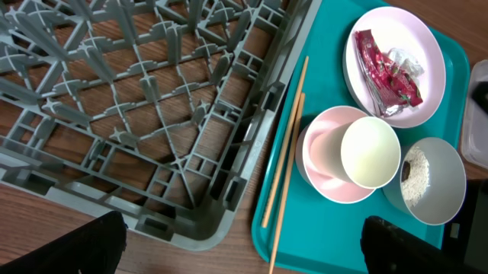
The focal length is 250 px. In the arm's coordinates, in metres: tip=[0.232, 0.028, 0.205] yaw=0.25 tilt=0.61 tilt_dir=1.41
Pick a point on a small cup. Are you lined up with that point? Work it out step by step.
Small cup: pixel (354, 151)
Going straight down, the gripper lands at: (196, 182)
Gap right in the image ~ 0.157 m
Gap up in the image ~ 0.037 m
Image right, in the arm's axes = (cos(yaw), sin(yaw)) = (cos(0.25), sin(0.25)) = (0.969, 0.247)
Image up, in the arm's axes = (-sin(yaw), cos(yaw)) = (-0.247, 0.969)
Move = gap right * image right + gap up * image up = 0.157 * (0.969, 0.247) + 0.037 * (-0.247, 0.969) = (0.143, 0.075) m
Goal = tip + move = (0.232, 0.028) + (0.143, 0.075) = (0.375, 0.103) m
Length of the move = sqrt(0.143**2 + 0.075**2) = 0.161 m
Lined up (within 0.02 m)? 0.161 >= 0.02, so no
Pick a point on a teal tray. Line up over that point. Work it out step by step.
Teal tray: pixel (319, 250)
Going straight down, the gripper lands at: (196, 182)
Gap right in the image ~ 0.166 m
Gap up in the image ~ -0.093 m
Image right, in the arm's axes = (cos(yaw), sin(yaw)) = (cos(0.25), sin(0.25)) = (0.969, 0.247)
Image up, in the arm's axes = (-sin(yaw), cos(yaw)) = (-0.247, 0.969)
Move = gap right * image right + gap up * image up = 0.166 * (0.969, 0.247) + (-0.093) * (-0.247, 0.969) = (0.184, -0.049) m
Goal = tip + move = (0.232, 0.028) + (0.184, -0.049) = (0.416, -0.021) m
Length of the move = sqrt(0.184**2 + (-0.049)**2) = 0.190 m
Lined up before moving (within 0.02 m)? 0.190 >= 0.02, so no
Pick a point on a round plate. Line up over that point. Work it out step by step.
Round plate: pixel (400, 31)
Going straight down, the gripper lands at: (196, 182)
Gap right in the image ~ 0.307 m
Gap up in the image ~ 0.232 m
Image right, in the arm's axes = (cos(yaw), sin(yaw)) = (cos(0.25), sin(0.25)) = (0.969, 0.247)
Image up, in the arm's axes = (-sin(yaw), cos(yaw)) = (-0.247, 0.969)
Move = gap right * image right + gap up * image up = 0.307 * (0.969, 0.247) + 0.232 * (-0.247, 0.969) = (0.240, 0.301) m
Goal = tip + move = (0.232, 0.028) + (0.240, 0.301) = (0.472, 0.329) m
Length of the move = sqrt(0.240**2 + 0.301**2) = 0.385 m
Lined up before moving (within 0.02 m)? 0.385 >= 0.02, so no
